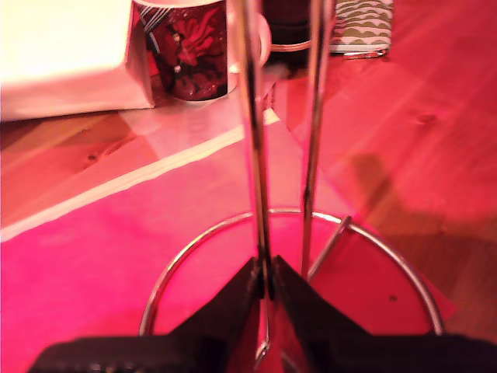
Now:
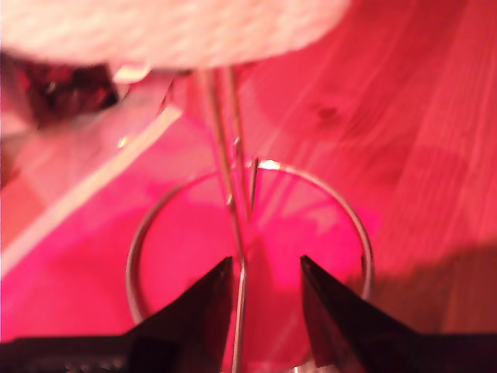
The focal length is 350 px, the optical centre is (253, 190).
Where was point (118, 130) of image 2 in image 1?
[224, 114]
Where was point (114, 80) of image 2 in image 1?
[227, 72]
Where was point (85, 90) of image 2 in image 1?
[201, 77]
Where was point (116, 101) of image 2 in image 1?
[225, 93]
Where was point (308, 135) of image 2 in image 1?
[407, 134]
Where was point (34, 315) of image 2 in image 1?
[138, 244]
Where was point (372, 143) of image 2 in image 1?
[475, 147]
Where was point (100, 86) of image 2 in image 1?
[214, 76]
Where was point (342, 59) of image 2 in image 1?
[440, 78]
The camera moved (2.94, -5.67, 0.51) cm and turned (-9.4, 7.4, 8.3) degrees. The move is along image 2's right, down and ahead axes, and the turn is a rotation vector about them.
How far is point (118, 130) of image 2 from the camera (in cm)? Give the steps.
Match in image 1: (224, 114)
Lens distortion: small
With the camera's turn undone = (224, 114) rotated by (9.4, -7.4, -8.3) degrees = (159, 58)
Shift in y = 58 - 130 = -72 px
Pixels from centre = 58 - 190 = -132 px
Depth = (focal length * move down - pixels from centre * move ahead) / shift = (350 * (-5.67) - (-132) * 0.51) / (-72) = (-1984.5 - (-67.32)) / (-72) = -1917.18 / (-72) = 26.6 cm
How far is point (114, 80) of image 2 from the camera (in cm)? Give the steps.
Match in image 1: (227, 72)
Lens distortion: small
With the camera's turn undone = (227, 72) rotated by (9.4, -7.4, -8.3) degrees = (154, 9)
Shift in y = 9 - 80 = -71 px
Pixels from centre = 9 - 190 = -181 px
Depth = (focal length * move down - pixels from centre * move ahead) / shift = (350 * (-5.67) - (-181) * 0.51) / (-71) = (-1984.5 - (-92.31)) / (-71) = -1892.19 / (-71) = 26.7 cm
